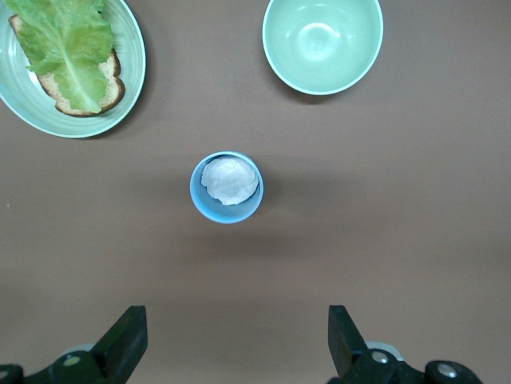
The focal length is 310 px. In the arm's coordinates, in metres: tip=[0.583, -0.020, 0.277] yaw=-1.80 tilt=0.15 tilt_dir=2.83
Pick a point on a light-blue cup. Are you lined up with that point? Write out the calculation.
Light-blue cup: pixel (222, 214)
Spot straight below the gripper: (250, 210)
Offset right in the picture ≈ -0.034 m
Offset up in the picture ≈ -0.007 m
Picture right, in the arm's axes = (cos(yaw), sin(yaw)) = (cos(-1.80), sin(-1.80)) = (-0.227, -0.974)
Picture up, in the arm's axes = (-sin(yaw), cos(yaw)) = (0.974, -0.227)
Move = offset right × picture right + offset up × picture up = -0.034 × (-0.227, -0.974) + (-0.007) × (0.974, -0.227) = (0.001, 0.035) m
Goal = tip + move = (0.583, -0.020) + (0.001, 0.035) = (0.584, 0.015) m
Distance to move = √(0.001² + 0.035²) = 0.035 m
Lined up (within 0.02 m)? 0.035 ≥ 0.02, so no
